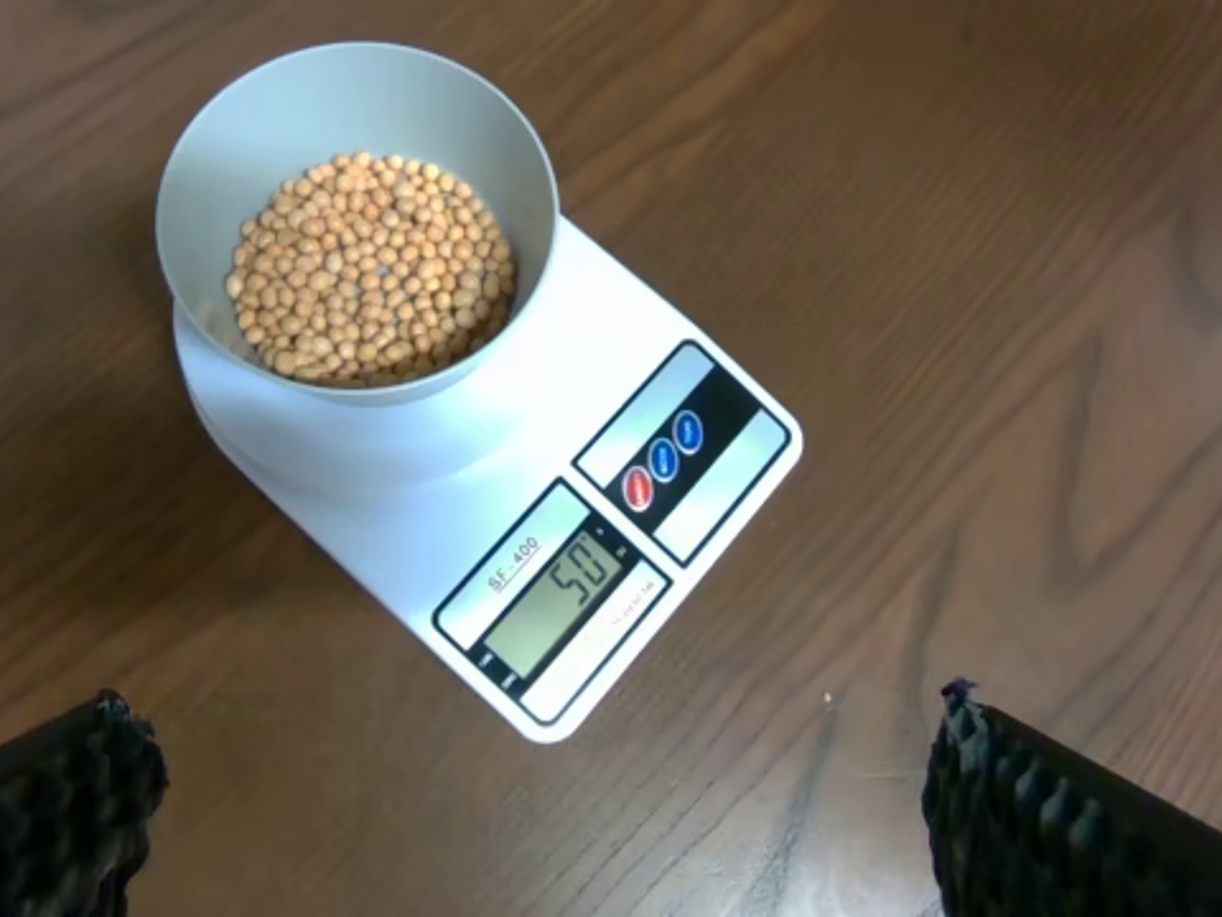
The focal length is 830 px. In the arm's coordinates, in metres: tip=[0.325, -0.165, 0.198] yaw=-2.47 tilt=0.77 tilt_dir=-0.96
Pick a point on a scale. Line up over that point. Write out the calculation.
Scale: at (530, 492)
Going straight down, the gripper lands at: (503, 731)
Gap right in the picture: about 0.006 m
Gap up in the picture: about 0.080 m
Picture right, in the arm's axes = (cos(yaw), sin(yaw)) = (cos(-2.47), sin(-2.47)) = (-0.783, -0.622)
Picture up, in the arm's axes = (-sin(yaw), cos(yaw)) = (0.622, -0.783)
Move = gap right * picture right + gap up * picture up = 0.006 * (-0.783, -0.622) + 0.080 * (0.622, -0.783) = (0.045, -0.066) m
Target = tip + move = (0.325, -0.165) + (0.045, -0.066) = (0.370, -0.231) m
Length of the move = sqrt(0.045^2 + (-0.066)^2) = 0.080 m
Lined up already (within 0.02 m)? 0.080 >= 0.02, so no
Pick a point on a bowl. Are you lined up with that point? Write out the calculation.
Bowl: at (350, 98)
Going straight down, the gripper lands at: (503, 731)
Gap right in the picture: about -0.059 m
Gap up in the picture: about 0.204 m
Picture right, in the arm's axes = (cos(yaw), sin(yaw)) = (cos(-2.47), sin(-2.47)) = (-0.783, -0.622)
Picture up, in the arm's axes = (-sin(yaw), cos(yaw)) = (0.622, -0.783)
Move = gap right * picture right + gap up * picture up = -0.059 * (-0.783, -0.622) + 0.204 * (0.622, -0.783) = (0.173, -0.123) m
Target = tip + move = (0.325, -0.165) + (0.173, -0.123) = (0.498, -0.288) m
Length of the move = sqrt(0.173^2 + (-0.123)^2) = 0.212 m
Lined up (within 0.02 m)? 0.212 >= 0.02, so no
